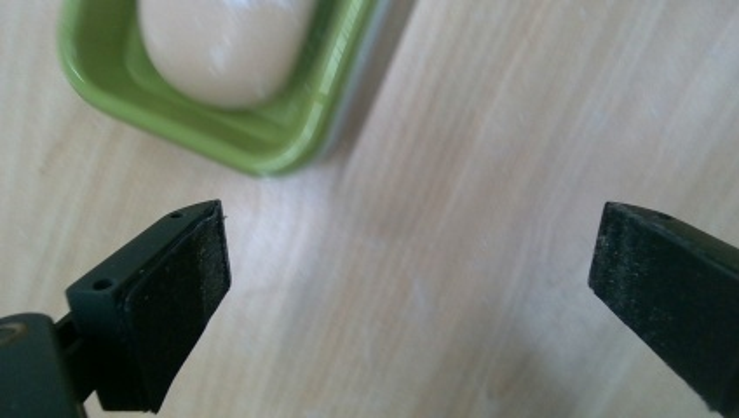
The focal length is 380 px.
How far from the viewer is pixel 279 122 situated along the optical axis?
13.7 centimetres

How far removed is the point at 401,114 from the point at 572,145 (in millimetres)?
68

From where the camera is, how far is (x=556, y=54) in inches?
5.53

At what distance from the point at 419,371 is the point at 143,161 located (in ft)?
0.50

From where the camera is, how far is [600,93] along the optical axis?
0.466ft

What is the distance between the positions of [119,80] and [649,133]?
194 mm

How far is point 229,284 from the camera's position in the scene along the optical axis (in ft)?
0.32

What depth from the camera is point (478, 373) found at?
171 mm

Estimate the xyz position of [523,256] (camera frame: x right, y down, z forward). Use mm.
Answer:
(64, 20, 158)

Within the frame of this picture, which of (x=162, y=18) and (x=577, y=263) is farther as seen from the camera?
(x=577, y=263)

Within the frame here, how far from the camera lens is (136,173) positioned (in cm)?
16.3

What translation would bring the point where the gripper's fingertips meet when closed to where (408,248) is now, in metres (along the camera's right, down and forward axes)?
(0.007, 0.015, 0.050)

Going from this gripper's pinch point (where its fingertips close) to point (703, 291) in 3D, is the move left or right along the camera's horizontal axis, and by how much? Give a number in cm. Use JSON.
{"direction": "right", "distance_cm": 4.9}

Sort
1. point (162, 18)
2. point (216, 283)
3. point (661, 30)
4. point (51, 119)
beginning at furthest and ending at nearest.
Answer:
point (51, 119) → point (661, 30) → point (162, 18) → point (216, 283)

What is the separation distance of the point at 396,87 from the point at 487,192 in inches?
2.18

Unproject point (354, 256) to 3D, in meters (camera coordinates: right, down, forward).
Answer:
(-0.007, 0.021, 0.164)

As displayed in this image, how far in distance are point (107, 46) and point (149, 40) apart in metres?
0.02

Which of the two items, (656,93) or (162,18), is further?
(656,93)

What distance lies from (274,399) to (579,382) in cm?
14.2

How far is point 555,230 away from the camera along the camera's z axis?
0.506 feet

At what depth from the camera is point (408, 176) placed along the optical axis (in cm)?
15.5

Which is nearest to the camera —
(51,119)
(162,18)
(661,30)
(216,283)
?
(216,283)

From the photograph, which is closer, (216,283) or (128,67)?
(216,283)

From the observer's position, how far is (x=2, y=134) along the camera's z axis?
0.16 meters

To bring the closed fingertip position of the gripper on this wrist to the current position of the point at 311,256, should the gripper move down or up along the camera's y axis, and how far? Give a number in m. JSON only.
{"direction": "down", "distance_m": 0.019}

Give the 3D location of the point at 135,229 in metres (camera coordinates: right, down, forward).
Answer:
(-0.105, 0.009, 0.168)

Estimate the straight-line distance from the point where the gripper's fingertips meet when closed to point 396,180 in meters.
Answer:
0.05
